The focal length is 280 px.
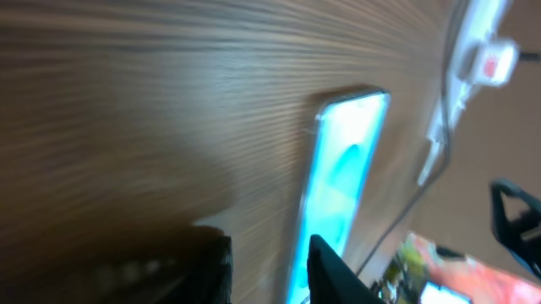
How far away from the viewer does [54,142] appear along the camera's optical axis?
4.6 centimetres

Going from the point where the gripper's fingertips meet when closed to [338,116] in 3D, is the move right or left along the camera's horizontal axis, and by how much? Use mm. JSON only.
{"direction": "right", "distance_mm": 31}

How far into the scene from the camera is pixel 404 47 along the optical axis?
176mm

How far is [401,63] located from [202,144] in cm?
16.4

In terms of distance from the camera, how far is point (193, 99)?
0.066 metres

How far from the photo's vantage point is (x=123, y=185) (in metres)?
0.059

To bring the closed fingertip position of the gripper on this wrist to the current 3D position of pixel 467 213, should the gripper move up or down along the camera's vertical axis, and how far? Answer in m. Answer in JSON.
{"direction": "down", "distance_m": 0.145}

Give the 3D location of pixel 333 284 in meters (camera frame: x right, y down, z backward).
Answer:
(0.014, 0.029, -0.061)

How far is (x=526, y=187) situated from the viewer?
70.1cm

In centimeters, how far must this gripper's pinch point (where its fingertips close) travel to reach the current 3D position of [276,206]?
2.3

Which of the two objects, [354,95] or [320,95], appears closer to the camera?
[320,95]

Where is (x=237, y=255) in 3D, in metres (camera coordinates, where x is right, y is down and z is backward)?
(-0.013, 0.040, -0.105)

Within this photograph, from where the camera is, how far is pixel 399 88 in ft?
0.650

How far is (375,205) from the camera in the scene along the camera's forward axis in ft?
0.923

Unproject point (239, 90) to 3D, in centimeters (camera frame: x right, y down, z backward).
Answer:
(-0.9, -1.7, -7.6)

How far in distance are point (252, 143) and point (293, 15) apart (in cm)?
4.1

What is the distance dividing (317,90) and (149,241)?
0.259 feet

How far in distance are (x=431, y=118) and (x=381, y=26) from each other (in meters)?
0.293

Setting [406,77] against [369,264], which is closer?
[406,77]

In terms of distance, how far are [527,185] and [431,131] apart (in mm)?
518

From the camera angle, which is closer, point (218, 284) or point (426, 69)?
point (218, 284)

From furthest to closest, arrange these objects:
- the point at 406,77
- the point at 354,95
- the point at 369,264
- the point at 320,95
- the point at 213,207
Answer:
1. the point at 369,264
2. the point at 406,77
3. the point at 354,95
4. the point at 320,95
5. the point at 213,207

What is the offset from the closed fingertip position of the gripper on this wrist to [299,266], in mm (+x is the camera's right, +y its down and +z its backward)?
(17, 29, -56)

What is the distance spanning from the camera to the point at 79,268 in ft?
0.189

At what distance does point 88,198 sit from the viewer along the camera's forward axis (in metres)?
0.054

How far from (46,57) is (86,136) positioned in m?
0.014

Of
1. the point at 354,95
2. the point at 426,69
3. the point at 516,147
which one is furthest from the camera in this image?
the point at 516,147
